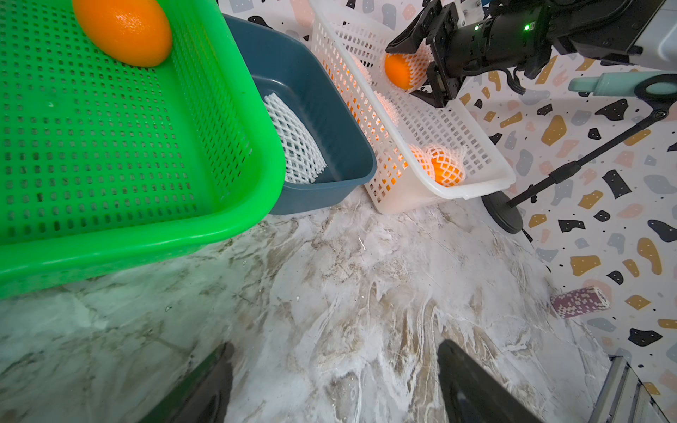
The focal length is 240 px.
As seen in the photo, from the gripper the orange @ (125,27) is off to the left.
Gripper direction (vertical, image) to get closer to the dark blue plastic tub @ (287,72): up.
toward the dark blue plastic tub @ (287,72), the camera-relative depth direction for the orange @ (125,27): farther
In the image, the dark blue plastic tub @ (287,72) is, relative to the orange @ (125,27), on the right.
